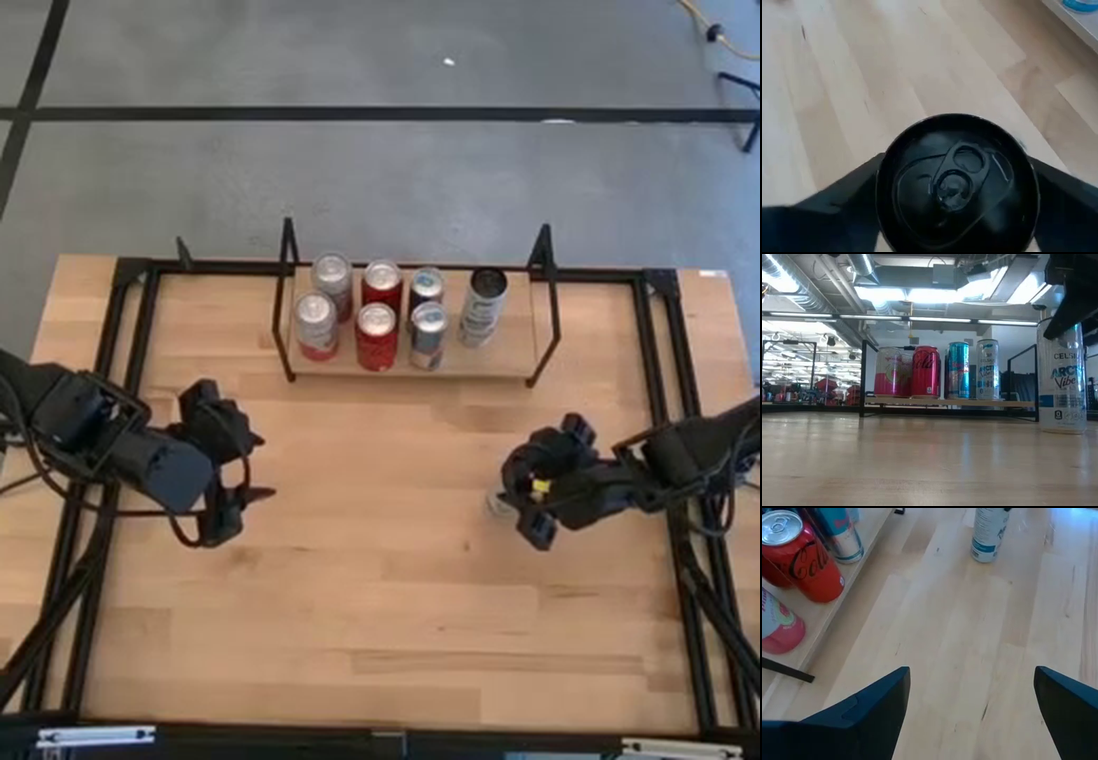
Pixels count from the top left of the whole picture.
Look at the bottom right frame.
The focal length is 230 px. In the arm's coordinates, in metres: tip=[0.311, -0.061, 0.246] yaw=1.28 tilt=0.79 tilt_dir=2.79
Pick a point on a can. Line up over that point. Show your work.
Can: pixel (989, 536)
Going straight down, the gripper lands at: (946, 720)
Gap right in the picture ≈ 0.071 m
Gap up in the picture ≈ 0.299 m
Picture right, in the arm's axes = (cos(yaw), sin(yaw)) = (cos(1.28), sin(1.28)) = (0.287, 0.958)
Picture up, in the arm's axes = (-sin(yaw), cos(yaw)) = (-0.958, 0.287)
Move = gap right × picture right + gap up × picture up = 0.071 × (0.287, 0.958) + 0.299 × (-0.958, 0.287) = (-0.266, 0.154) m
New position = tip + move = (0.311, -0.061) + (-0.266, 0.154) = (0.045, 0.093) m
Distance to move = √((-0.266)² + 0.154²) = 0.307 m
Lined up already (within 0.02 m)? 0.307 ≥ 0.02, so no
